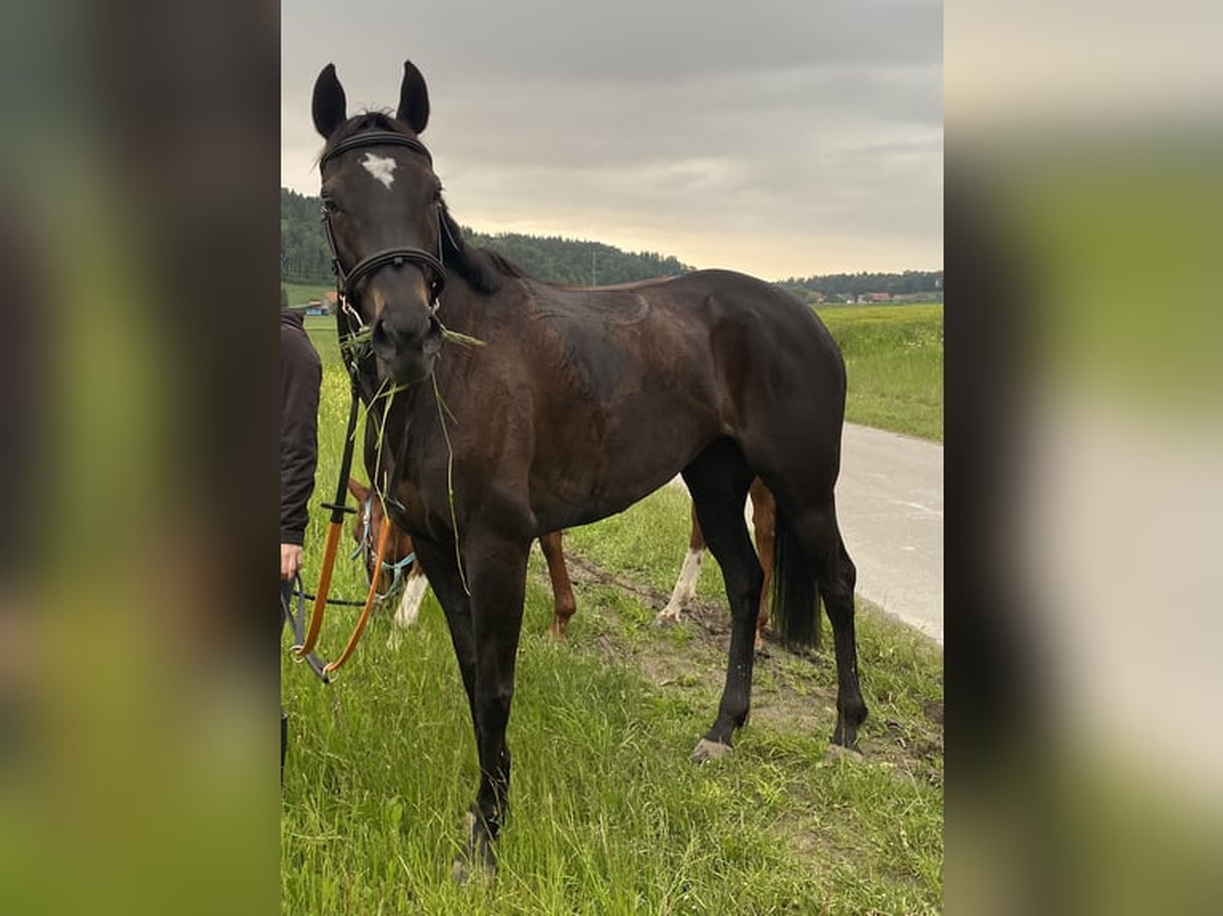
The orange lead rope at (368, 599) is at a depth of 9.8 ft.
